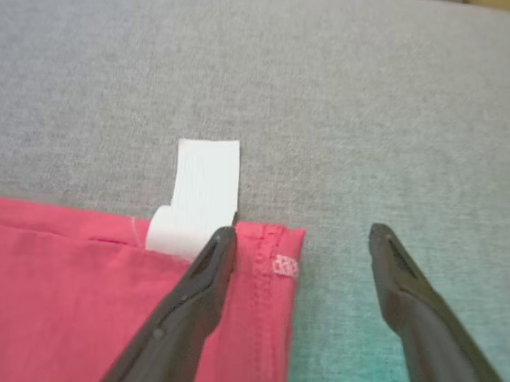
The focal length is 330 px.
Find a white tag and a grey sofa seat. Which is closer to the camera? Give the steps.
White tag: at (200, 211), depth ≈ 12.9 cm
Grey sofa seat: at (443, 118), depth ≈ 16.7 cm
Depths: 12.9 < 16.7
Answer: white tag
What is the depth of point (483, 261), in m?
0.134
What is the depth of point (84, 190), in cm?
12.8
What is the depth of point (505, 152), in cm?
16.2
